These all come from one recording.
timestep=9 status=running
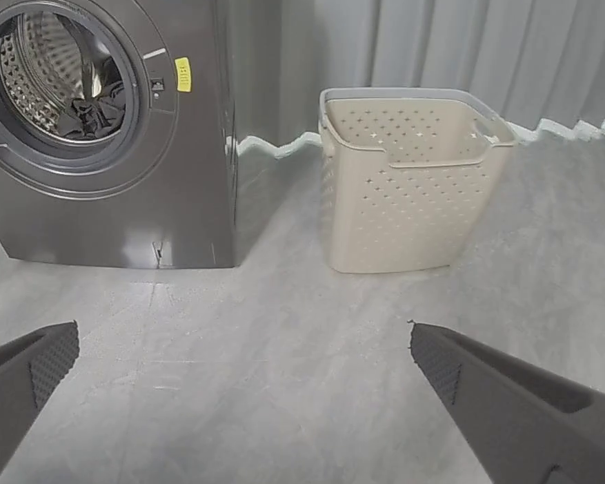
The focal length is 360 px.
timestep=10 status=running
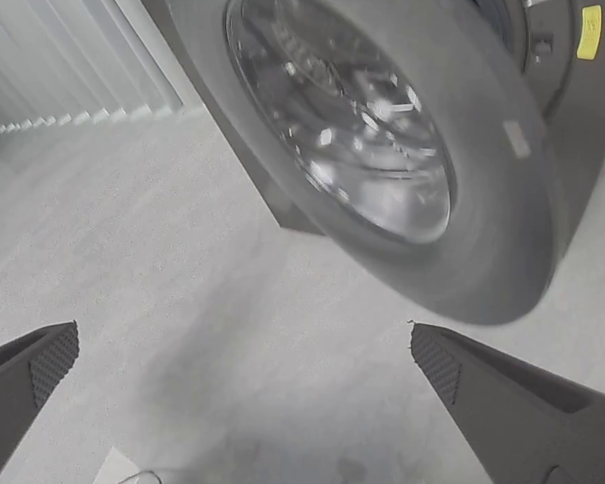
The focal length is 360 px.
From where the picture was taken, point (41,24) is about 109.4 centimeters away.
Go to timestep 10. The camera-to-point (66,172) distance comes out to 142.5 centimeters.
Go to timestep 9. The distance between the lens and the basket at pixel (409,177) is 65.0 centimeters.
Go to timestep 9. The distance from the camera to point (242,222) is 94.6 centimeters.
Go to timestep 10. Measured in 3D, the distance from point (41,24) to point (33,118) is 98.8 centimeters.
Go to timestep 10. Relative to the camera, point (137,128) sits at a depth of 142.0 centimeters.
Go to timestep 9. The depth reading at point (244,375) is 67.0 centimeters.
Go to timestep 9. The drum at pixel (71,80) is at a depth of 69.6 centimeters.
